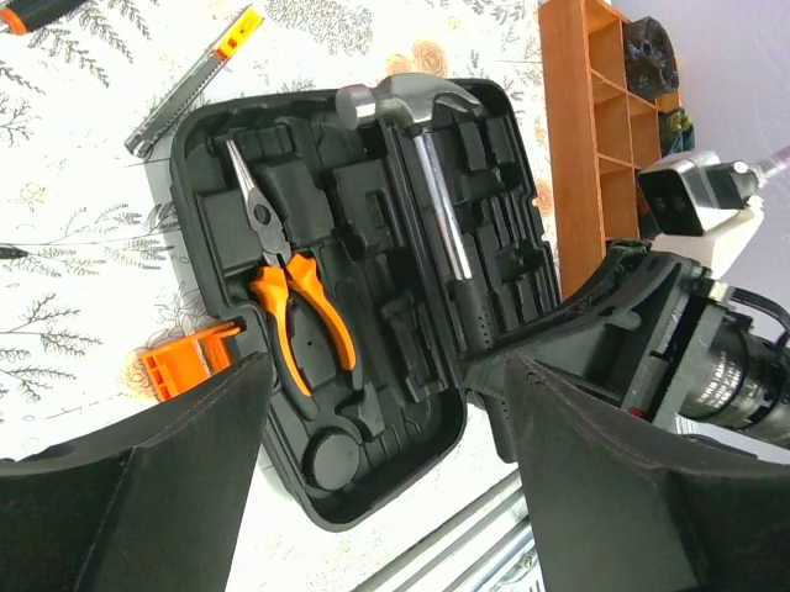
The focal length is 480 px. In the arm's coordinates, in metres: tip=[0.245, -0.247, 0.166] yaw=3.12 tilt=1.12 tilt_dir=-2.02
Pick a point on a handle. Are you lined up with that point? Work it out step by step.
Handle: pixel (269, 286)
Where the gripper would land if it went straight down: (221, 354)
Error right in the picture ≈ 0.023 m
Error up in the picture ≈ 0.038 m
Picture right, in the arm's axes = (cos(yaw), sin(yaw)) = (cos(3.12), sin(3.12)) = (-1.000, 0.022)
Picture up, in the arm's axes = (-sin(yaw), cos(yaw)) = (-0.022, -1.000)
Move = error right × picture right + error up × picture up = 0.023 × (-1.000, 0.022) + 0.038 × (-0.022, -1.000) = (-0.024, -0.037) m
Goal = tip + move = (0.245, -0.247) + (-0.024, -0.037) = (0.221, -0.284) m
Length of the move = √((-0.024)² + (-0.037)²) = 0.044 m
Lined up (within 0.02 m)? 0.044 ≥ 0.02, so no
